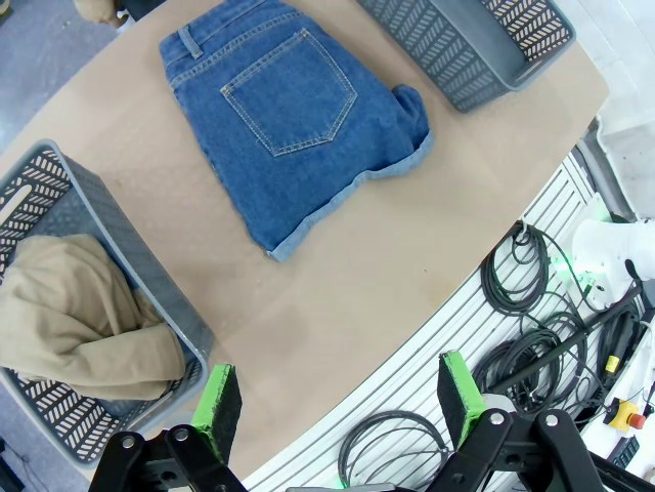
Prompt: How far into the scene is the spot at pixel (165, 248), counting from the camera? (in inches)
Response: 17 in

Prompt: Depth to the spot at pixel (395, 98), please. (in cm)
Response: 41 cm

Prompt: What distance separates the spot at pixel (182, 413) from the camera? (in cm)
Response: 44 cm

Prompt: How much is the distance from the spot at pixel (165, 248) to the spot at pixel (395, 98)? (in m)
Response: 0.33 m

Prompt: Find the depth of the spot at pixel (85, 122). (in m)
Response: 0.41 m

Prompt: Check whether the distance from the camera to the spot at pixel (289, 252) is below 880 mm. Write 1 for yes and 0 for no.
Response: 1

